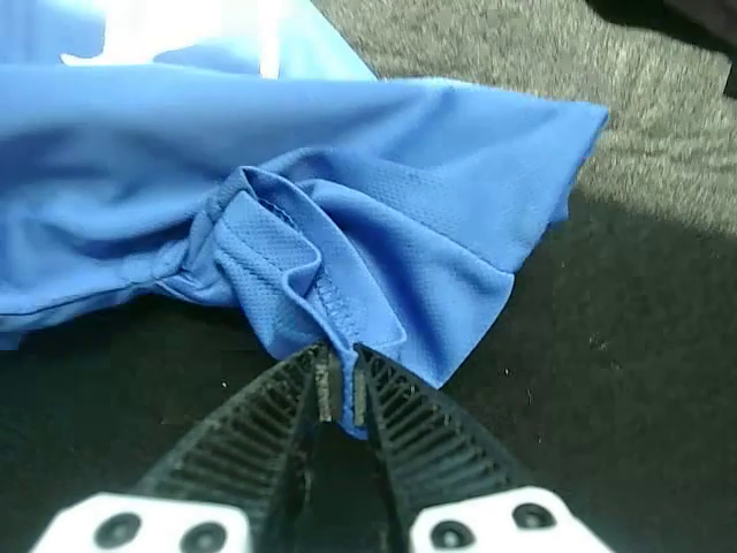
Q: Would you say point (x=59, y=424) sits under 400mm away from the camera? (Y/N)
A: Y
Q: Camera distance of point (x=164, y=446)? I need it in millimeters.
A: 200mm
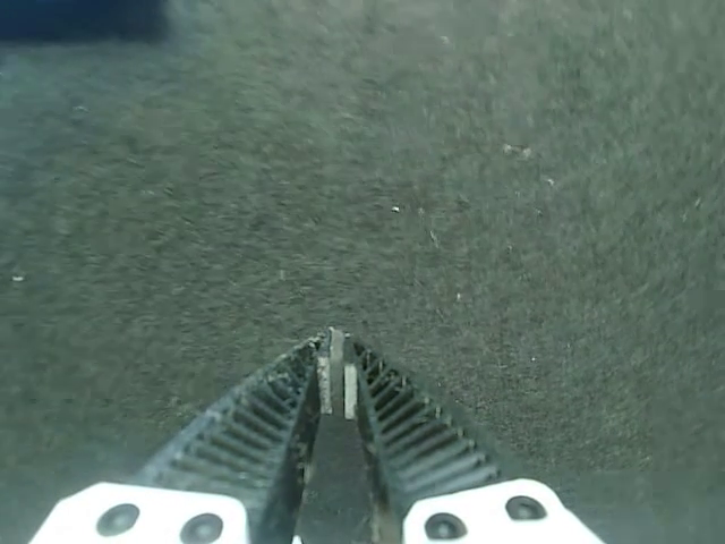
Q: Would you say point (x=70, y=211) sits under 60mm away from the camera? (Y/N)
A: N
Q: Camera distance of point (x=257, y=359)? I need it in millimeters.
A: 161mm
